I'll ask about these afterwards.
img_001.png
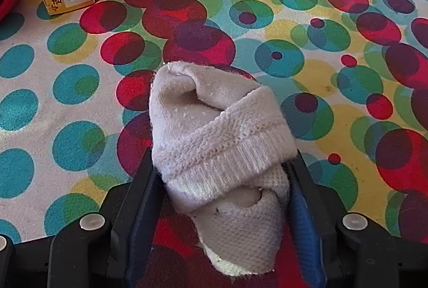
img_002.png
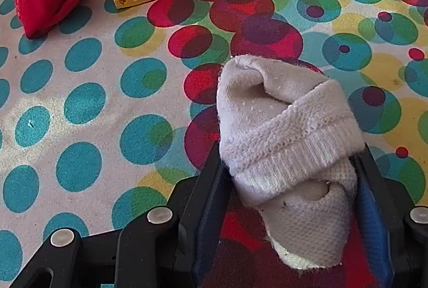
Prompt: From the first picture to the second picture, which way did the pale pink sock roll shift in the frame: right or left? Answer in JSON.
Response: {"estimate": "right"}

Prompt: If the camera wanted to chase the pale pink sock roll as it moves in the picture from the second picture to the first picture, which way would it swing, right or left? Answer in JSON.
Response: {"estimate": "left"}

